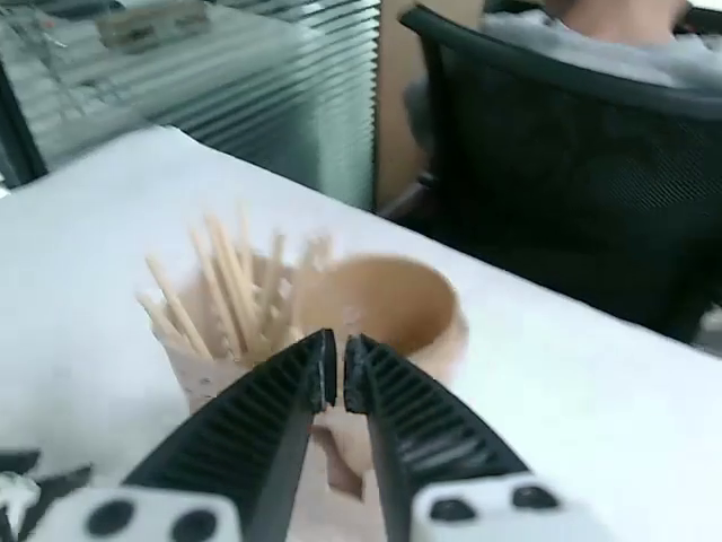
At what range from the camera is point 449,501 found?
7.7 cm

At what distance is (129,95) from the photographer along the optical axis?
0.701 metres

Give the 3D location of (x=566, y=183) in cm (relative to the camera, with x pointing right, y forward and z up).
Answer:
(23.0, 60.3, 10.4)

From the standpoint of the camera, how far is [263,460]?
0.087 m

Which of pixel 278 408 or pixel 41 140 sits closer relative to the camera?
pixel 278 408

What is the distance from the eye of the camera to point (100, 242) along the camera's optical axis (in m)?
0.525

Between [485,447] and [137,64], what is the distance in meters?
0.759

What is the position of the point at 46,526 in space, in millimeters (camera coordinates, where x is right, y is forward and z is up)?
(-44, 68, -34)

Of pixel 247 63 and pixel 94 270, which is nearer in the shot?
pixel 94 270

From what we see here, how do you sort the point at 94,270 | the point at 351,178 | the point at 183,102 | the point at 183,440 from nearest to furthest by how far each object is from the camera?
the point at 183,440 → the point at 94,270 → the point at 183,102 → the point at 351,178

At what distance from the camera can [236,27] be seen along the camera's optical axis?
2.576 ft

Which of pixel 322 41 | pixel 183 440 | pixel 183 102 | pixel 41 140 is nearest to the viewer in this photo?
pixel 183 440

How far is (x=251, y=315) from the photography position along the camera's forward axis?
0.944ft

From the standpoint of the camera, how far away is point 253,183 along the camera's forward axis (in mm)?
614

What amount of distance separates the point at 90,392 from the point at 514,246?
55.5cm

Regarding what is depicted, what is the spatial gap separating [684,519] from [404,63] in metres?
0.944

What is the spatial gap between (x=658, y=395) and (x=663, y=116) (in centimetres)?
24.7

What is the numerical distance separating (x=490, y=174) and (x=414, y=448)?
2.049ft

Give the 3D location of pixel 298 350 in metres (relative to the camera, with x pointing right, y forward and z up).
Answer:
(-0.018, 0.122, -0.019)

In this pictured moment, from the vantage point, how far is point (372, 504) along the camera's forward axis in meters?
0.292

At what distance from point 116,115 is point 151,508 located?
2.437 feet

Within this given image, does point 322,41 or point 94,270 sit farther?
point 322,41

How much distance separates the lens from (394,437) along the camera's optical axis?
0.309 ft
